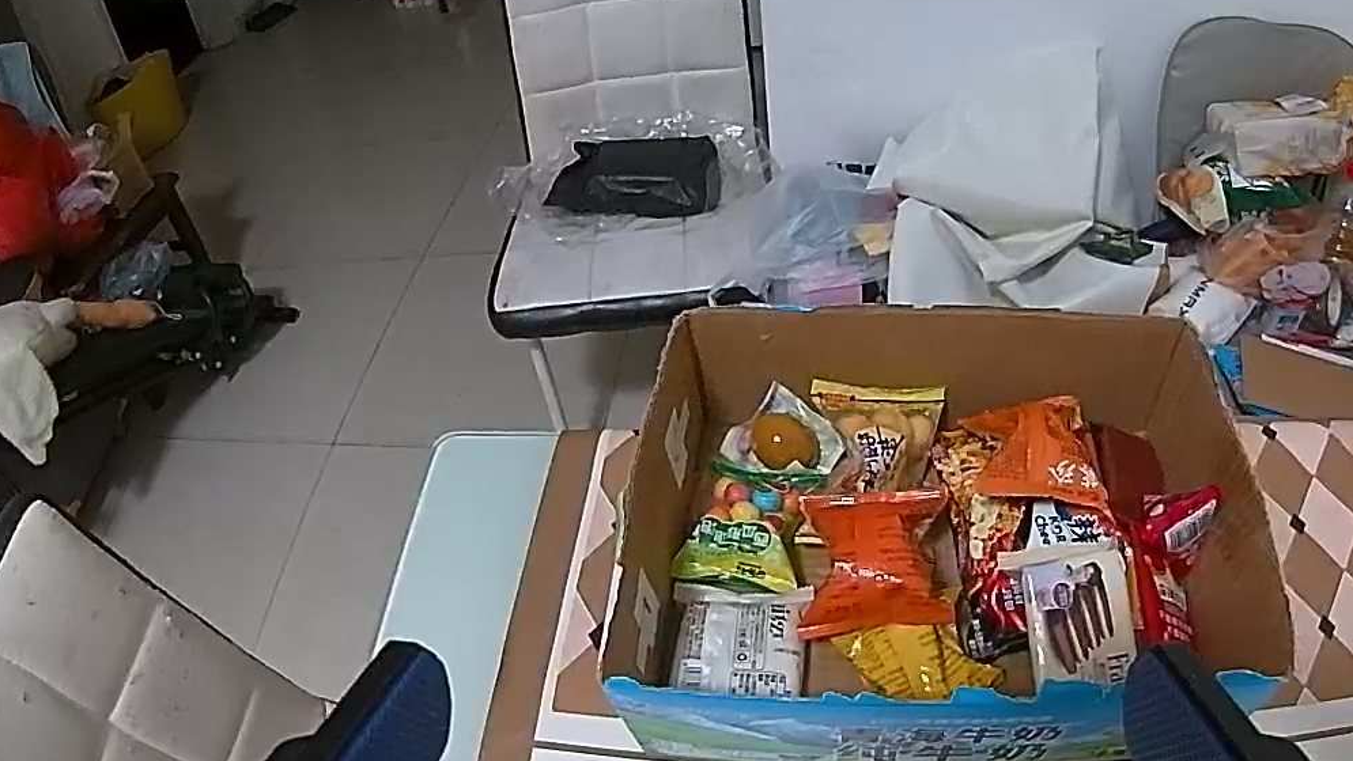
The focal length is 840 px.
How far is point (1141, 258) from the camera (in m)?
1.077
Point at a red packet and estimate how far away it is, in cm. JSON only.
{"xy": [1170, 553], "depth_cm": 44.9}
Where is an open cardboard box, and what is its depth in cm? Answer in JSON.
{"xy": [1236, 485], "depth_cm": 42.7}
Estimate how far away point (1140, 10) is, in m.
1.027
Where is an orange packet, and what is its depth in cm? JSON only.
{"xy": [870, 560], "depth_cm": 44.1}
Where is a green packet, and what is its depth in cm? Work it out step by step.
Position in the image: (729, 546)
Edges: (729, 589), (773, 485)
Size in the image = √((773 - 729)² + (589 - 485)²) = 113 px
Physical size ≈ 7.1 cm
Distance from the camera = focal length × physical size / size in the image = 840 × 7.1 / 113 = 52.8 cm
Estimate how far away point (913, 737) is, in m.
0.380
